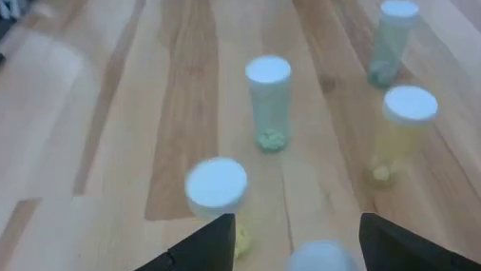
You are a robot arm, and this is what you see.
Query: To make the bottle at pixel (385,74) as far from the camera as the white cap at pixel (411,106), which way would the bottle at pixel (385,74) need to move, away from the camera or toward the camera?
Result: toward the camera
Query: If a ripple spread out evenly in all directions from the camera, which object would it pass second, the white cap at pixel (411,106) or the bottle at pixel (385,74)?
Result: the bottle
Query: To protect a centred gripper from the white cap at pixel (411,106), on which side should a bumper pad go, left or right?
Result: right
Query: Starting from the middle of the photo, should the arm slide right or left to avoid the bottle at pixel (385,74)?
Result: left
